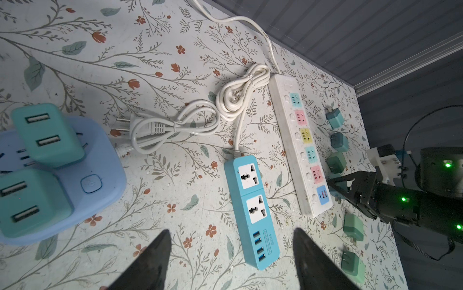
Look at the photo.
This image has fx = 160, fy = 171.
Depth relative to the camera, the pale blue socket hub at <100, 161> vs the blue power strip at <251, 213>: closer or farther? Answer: Closer.
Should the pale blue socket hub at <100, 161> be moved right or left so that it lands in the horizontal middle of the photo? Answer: Right.
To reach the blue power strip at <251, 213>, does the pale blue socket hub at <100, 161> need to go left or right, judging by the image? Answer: Right.
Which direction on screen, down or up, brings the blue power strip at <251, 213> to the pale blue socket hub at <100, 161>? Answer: Up.
